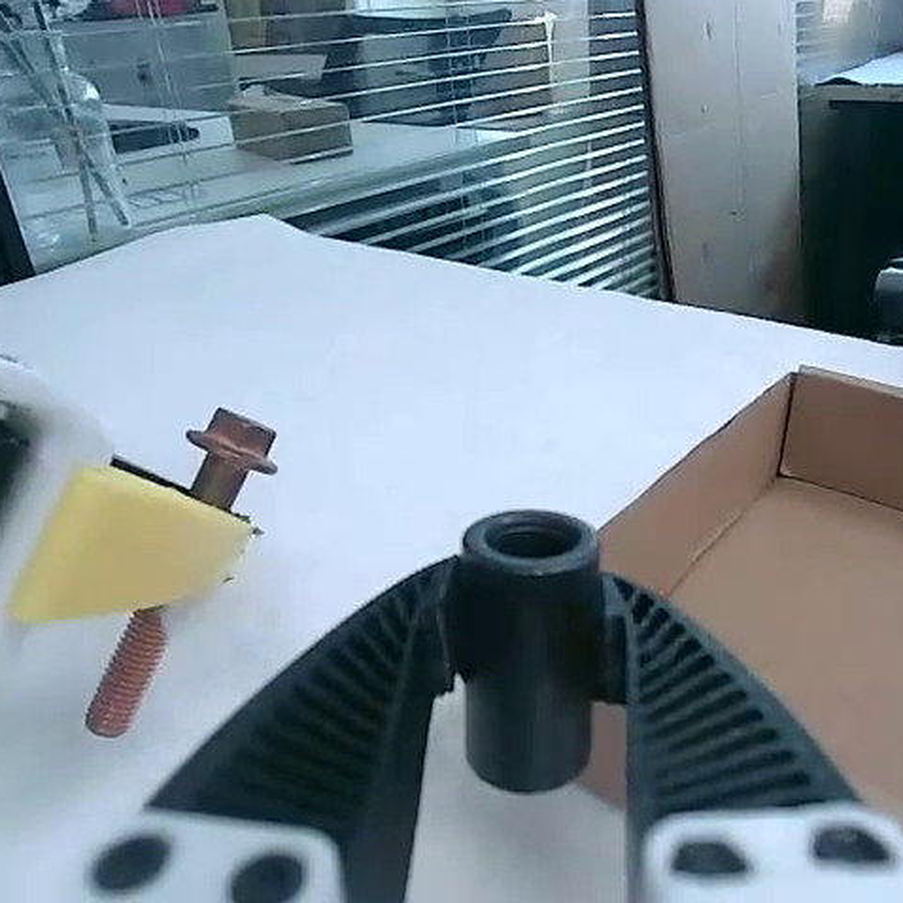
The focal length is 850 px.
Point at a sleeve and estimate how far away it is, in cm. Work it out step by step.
Location: (529, 648)
Endpoints: (530, 511), (530, 792)
Apparent size = 792 - 511 = 281 px
Physical size: about 4.2 cm
Distance from the camera = focal length * physical size / apparent size = 850 * 4.2 / 281 = 12.7 cm
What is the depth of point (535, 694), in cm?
12.1
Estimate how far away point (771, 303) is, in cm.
126.1
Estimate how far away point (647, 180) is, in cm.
98.9
